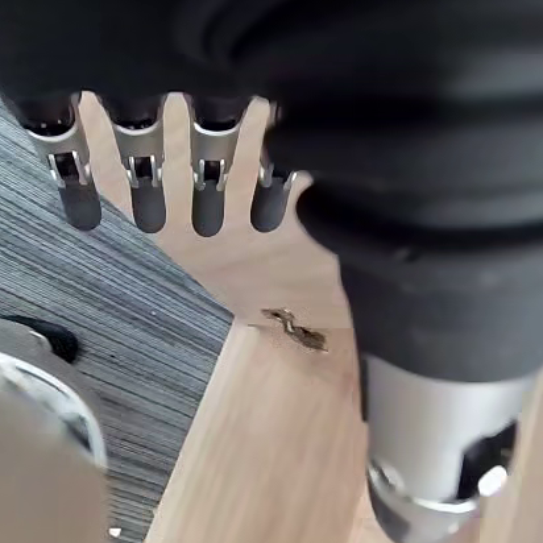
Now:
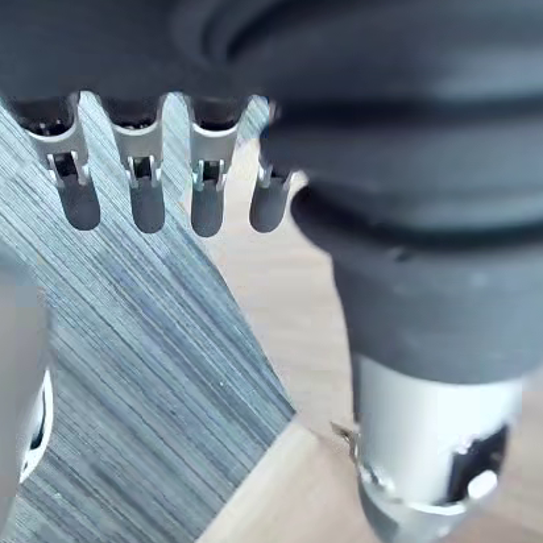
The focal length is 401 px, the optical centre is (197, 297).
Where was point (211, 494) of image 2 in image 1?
[176, 415]
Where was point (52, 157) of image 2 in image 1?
on the gripper
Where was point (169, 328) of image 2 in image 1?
[79, 276]
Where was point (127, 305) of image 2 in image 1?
[24, 265]
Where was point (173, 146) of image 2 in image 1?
hidden
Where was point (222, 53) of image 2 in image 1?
on the gripper
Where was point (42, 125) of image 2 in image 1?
on the gripper
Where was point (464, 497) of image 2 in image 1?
on the gripper
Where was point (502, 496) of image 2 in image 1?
hidden
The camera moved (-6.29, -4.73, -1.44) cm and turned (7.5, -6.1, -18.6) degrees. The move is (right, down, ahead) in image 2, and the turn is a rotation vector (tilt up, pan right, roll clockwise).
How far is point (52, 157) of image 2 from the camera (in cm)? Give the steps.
In image 1: it moves with the camera, so can't triangulate
Depth by eye ~ 12.1 cm
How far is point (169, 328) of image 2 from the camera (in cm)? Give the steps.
In image 1: (79, 276)
Lens distortion: small
With the camera's turn undone = (79, 276) rotated by (-7.5, 6.1, 18.6) degrees = (128, 299)
Parallax in x = 128 - 169 = -41 px
Pixels from centre = 128 - 197 = -69 px
Depth = (focal length * move right - pixels from centre * move ahead) / parallax = (401 * (-6.29) - (-69) * (-1.44)) / (-41) = (-2522.29 - 99.36) / (-41) = -2621.65 / (-41) = 63.9 cm
